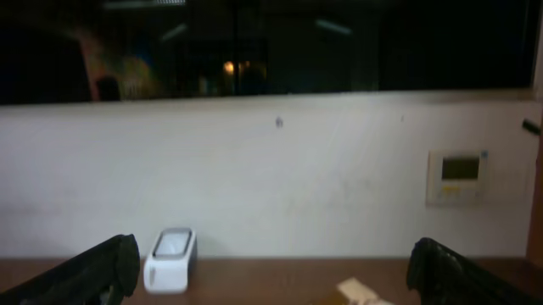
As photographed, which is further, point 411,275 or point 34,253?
point 34,253

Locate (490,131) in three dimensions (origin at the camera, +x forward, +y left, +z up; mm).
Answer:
(598, -486, 44)

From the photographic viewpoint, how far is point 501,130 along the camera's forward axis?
0.597 meters

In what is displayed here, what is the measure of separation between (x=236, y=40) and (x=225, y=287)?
533 millimetres

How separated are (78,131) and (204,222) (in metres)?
0.374

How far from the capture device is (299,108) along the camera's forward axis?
62.0 centimetres

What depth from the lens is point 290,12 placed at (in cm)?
59.3

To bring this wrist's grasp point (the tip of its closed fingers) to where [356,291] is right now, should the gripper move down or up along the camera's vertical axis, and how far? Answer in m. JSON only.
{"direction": "down", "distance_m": 0.224}

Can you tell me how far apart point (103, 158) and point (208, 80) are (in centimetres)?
32.1

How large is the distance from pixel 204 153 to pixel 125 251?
1.872ft

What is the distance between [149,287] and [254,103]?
0.445 m

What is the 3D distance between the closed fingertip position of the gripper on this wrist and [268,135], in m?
0.545

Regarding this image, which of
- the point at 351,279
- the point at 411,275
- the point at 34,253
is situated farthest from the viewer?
the point at 34,253

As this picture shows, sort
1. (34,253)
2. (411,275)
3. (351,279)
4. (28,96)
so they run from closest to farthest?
(411,275) < (351,279) < (28,96) < (34,253)

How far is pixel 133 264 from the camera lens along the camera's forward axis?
0.314 feet

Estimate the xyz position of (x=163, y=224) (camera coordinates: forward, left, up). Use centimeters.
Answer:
(68.4, 26.4, -18.1)

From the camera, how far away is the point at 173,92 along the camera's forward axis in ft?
2.074

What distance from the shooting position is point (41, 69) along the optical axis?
2.088 ft

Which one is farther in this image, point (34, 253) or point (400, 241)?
point (34, 253)

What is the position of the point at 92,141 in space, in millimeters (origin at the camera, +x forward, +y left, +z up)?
(659, 425, 25)

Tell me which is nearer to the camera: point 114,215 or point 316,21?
point 316,21

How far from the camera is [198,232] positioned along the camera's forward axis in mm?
683

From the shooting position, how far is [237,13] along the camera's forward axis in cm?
59.9

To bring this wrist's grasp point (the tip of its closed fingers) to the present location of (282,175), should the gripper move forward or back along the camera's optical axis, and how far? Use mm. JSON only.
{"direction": "forward", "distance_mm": 555}

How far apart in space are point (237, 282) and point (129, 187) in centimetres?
34.8

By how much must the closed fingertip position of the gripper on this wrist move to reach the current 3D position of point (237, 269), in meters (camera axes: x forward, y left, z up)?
(0.539, 0.074, -0.239)

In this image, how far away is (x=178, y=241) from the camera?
2.008ft
